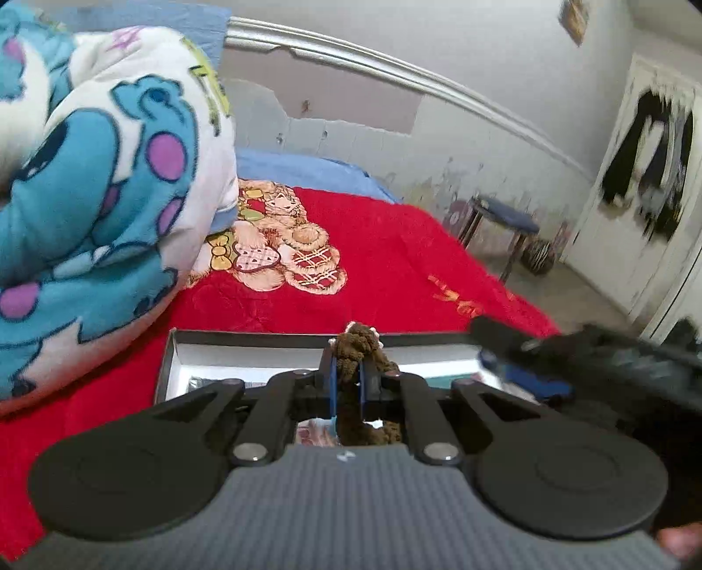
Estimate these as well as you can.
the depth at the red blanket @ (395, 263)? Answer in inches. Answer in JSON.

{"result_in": 17.9}

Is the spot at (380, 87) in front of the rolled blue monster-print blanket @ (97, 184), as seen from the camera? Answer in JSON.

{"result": false}

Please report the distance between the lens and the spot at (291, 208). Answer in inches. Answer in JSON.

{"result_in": 19.7}

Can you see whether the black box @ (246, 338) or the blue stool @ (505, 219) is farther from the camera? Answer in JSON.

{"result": "blue stool"}

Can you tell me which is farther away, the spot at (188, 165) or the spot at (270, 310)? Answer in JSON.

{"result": "spot at (270, 310)"}

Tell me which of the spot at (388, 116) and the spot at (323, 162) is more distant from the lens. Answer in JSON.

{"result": "spot at (388, 116)"}

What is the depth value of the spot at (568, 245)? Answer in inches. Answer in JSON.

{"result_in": 93.2}

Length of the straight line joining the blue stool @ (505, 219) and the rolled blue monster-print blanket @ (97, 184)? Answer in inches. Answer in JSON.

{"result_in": 45.6}

